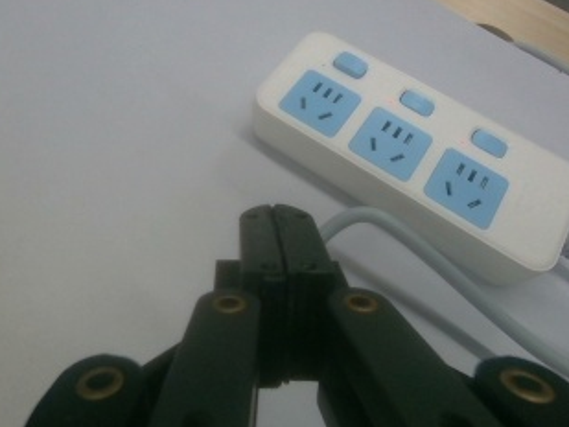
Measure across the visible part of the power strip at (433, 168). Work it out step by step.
True span ≈ 16.5 cm
Endpoints: (269, 78), (564, 241)
Apparent span = √((564 - 269)² + (241 - 78)²) = 337 px
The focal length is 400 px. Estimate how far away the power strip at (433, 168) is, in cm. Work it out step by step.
Depth = focal length × true span / apparent span = 400 × 16.5 / 337 = 19.6 cm
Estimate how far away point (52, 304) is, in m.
0.19
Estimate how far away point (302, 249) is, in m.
0.09
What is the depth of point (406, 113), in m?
0.21
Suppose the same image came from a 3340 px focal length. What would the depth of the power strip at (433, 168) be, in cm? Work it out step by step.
Depth = focal length × true span / apparent span = 3340 × 16.5 / 337 = 163.5 cm
